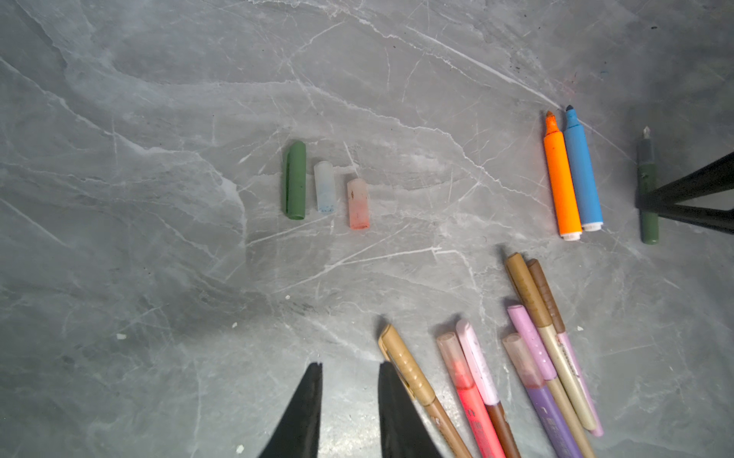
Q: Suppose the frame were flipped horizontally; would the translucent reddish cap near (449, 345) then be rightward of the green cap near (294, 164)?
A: no
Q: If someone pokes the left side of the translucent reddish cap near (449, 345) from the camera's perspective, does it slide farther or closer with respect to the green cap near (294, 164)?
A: farther
